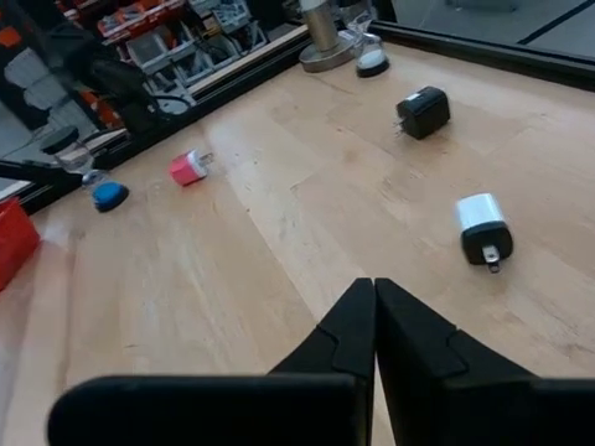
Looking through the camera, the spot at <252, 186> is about 428 mm away.
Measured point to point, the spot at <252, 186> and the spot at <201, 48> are 1897 mm apart.
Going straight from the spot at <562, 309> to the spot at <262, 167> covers 323 mm.
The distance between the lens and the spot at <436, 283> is 249 mm.
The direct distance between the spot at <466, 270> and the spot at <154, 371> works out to 227 mm.
